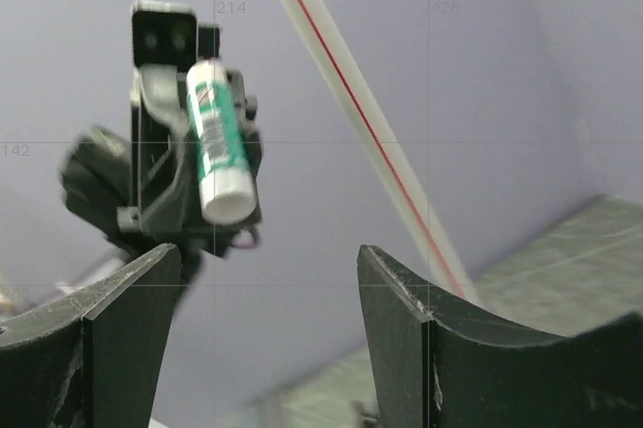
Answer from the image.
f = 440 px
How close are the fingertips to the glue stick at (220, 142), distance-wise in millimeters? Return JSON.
{"estimate_mm": 54}

